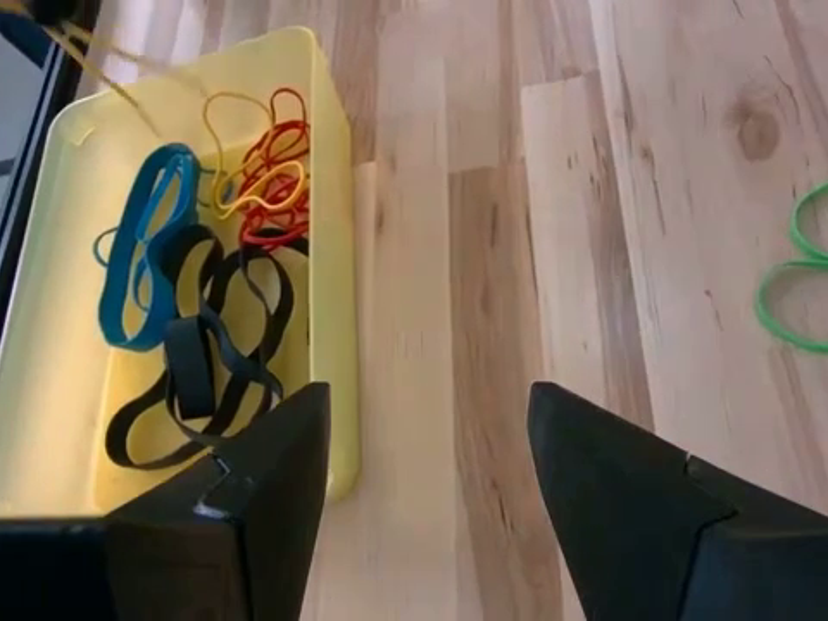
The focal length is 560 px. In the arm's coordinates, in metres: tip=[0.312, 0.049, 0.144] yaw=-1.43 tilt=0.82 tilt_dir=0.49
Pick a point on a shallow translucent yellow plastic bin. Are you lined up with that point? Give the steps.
Shallow translucent yellow plastic bin: at (66, 378)
Spot straight below the gripper: (539, 495)
Offset right in the picture ≈ -0.262 m
Offset up in the picture ≈ 0.070 m
Picture right, in the arm's axes = (cos(yaw), sin(yaw)) = (cos(-1.43), sin(-1.43)) = (0.140, -0.990)
Picture up, in the arm's axes = (-sin(yaw), cos(yaw)) = (0.990, 0.140)
Move = offset right × picture right + offset up × picture up = -0.262 × (0.140, -0.990) + 0.070 × (0.990, 0.140) = (0.033, 0.269) m
Target = tip + move = (0.312, 0.049) + (0.033, 0.269) = (0.345, 0.318) m
Length of the move = √(0.033² + 0.269²) = 0.271 m
Lined up (within 0.02 m)? 0.271 ≥ 0.02, so no
